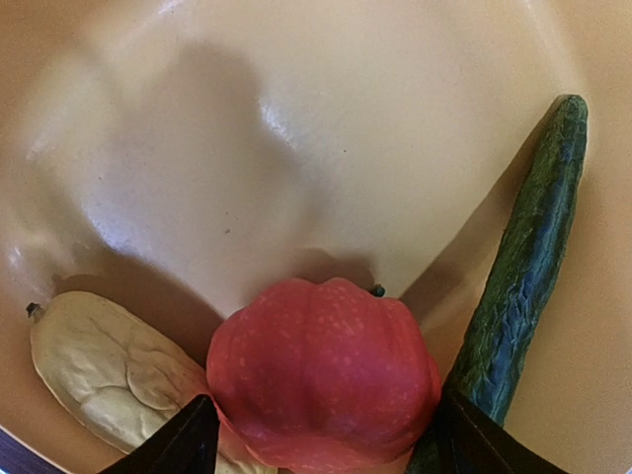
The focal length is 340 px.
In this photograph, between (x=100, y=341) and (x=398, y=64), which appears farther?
(x=398, y=64)

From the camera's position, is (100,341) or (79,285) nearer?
(100,341)

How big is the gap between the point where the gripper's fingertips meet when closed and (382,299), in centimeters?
4.1

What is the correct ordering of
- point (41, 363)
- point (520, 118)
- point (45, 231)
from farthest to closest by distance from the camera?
1. point (520, 118)
2. point (45, 231)
3. point (41, 363)

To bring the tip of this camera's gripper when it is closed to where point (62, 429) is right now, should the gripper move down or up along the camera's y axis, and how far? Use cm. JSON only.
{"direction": "down", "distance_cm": 1.8}

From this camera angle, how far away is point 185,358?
117 millimetres

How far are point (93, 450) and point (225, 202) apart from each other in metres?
0.113

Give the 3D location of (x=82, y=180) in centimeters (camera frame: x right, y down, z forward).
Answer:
(-8.8, -2.0, 10.0)

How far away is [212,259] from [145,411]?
0.062 meters

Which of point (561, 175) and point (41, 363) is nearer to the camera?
point (41, 363)

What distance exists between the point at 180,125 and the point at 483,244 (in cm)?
14.2

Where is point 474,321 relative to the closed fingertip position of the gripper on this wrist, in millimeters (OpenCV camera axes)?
(55, -23, 20)

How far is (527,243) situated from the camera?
11.4cm

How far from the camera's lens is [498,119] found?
0.436ft

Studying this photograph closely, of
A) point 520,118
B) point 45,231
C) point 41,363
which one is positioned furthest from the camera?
point 520,118

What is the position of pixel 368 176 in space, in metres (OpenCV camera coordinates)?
(0.019, -0.023, 0.128)

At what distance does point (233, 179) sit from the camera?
11.5 centimetres

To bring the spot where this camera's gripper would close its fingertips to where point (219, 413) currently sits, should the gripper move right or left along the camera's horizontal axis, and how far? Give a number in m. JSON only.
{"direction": "left", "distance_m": 0.034}

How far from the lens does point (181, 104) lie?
102 millimetres

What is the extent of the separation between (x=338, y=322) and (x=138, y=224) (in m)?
0.080

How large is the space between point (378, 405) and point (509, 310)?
0.197 feet

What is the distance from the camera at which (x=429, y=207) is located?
139mm

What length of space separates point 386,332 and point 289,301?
0.029 metres

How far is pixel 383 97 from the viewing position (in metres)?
0.119

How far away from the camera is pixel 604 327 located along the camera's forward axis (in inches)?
3.90

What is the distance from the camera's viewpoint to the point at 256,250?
0.414 feet

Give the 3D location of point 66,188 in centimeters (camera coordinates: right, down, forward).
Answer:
(-9.5, -1.7, 9.9)
